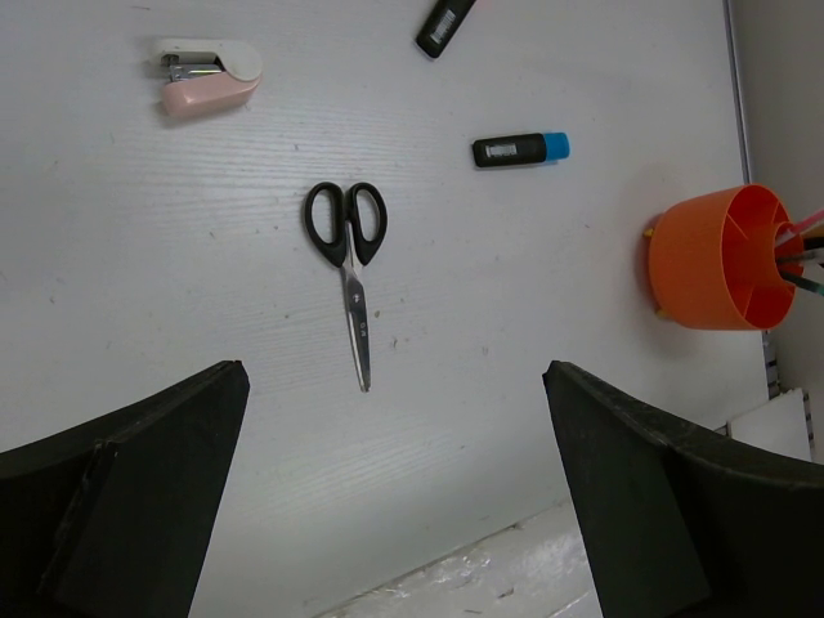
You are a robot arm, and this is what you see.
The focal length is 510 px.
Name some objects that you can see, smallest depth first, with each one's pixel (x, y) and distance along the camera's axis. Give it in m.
pink white stapler: [207, 76], 0.310 m
black scissors: [349, 251], 0.376 m
black highlighter: [434, 45], 0.411 m
black highlighter: [536, 147], 0.456 m
orange pen holder: [712, 256], 0.469 m

